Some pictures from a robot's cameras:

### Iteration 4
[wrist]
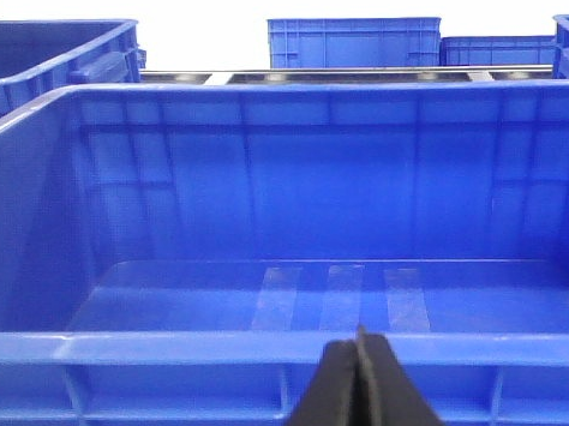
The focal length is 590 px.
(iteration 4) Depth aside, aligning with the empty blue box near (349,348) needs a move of 0.2 centimetres to the left and 1.2 centimetres up.

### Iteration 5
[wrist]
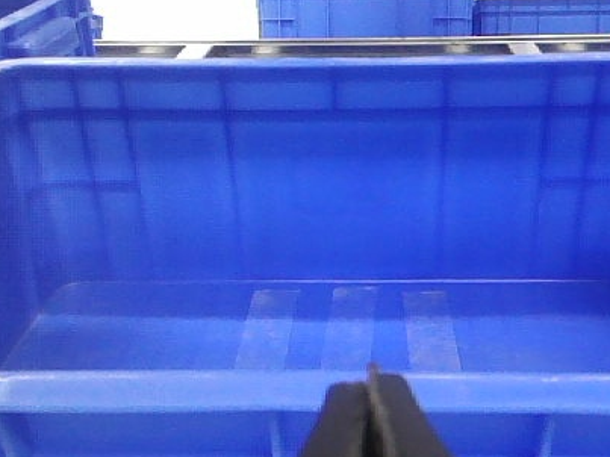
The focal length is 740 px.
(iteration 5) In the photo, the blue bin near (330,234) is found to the left of the gripper.

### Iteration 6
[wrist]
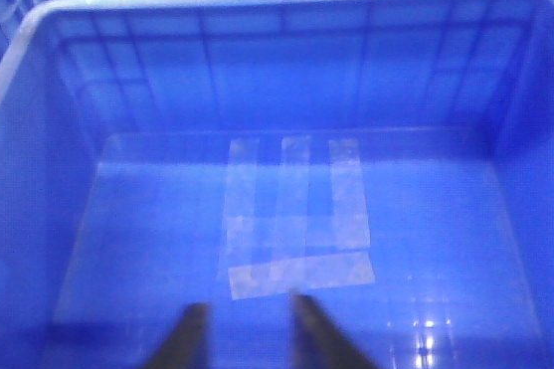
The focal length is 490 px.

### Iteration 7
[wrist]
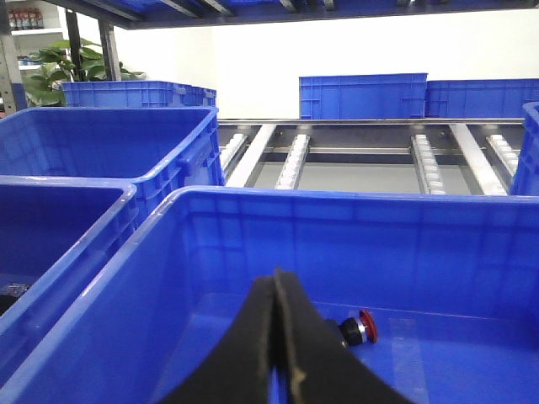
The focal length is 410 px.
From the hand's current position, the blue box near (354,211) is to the right.
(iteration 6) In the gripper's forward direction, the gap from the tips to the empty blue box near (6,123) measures 25.4 centimetres.
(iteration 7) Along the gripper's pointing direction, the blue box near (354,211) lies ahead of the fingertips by 30.6 centimetres.
